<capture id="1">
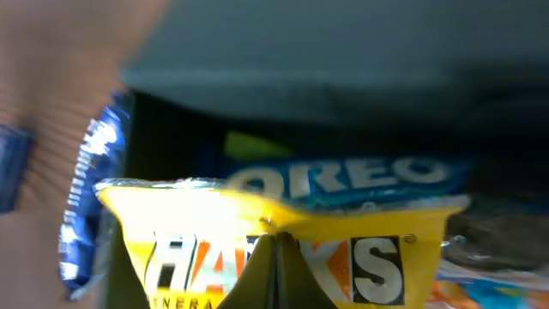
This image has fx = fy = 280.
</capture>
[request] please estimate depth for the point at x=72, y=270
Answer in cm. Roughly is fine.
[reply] Approximately 18 centimeters
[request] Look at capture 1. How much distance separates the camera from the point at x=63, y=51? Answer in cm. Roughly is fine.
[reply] Approximately 25 centimeters
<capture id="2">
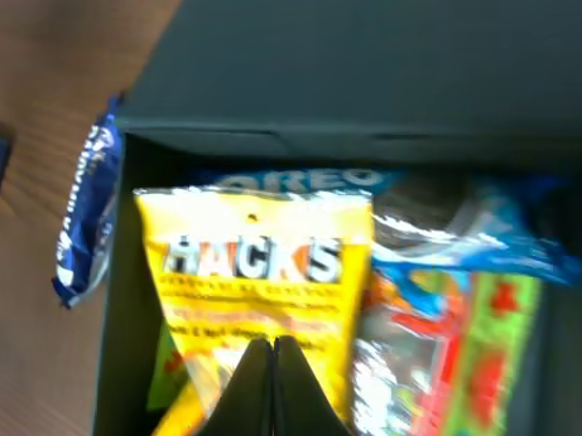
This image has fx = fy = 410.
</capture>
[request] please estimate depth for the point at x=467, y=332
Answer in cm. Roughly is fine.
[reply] Approximately 18 centimeters
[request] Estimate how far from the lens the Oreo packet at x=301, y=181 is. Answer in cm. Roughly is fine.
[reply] Approximately 19 centimeters
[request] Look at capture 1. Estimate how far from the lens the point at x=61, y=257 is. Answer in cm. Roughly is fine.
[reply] Approximately 23 centimeters
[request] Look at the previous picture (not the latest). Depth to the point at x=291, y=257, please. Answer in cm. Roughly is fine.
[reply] Approximately 7 centimeters
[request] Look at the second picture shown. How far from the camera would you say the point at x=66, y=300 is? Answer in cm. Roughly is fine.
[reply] Approximately 27 centimeters
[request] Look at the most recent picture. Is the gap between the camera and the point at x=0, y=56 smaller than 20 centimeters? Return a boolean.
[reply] False
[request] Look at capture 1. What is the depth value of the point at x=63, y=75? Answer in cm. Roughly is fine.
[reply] Approximately 25 centimeters
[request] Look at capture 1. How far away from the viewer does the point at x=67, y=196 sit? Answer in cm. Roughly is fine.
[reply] Approximately 23 centimeters
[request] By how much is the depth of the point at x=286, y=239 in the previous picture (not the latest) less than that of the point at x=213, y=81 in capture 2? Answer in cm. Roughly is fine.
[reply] 9 centimeters
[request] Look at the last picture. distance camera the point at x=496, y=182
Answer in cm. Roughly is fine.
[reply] Approximately 17 centimeters
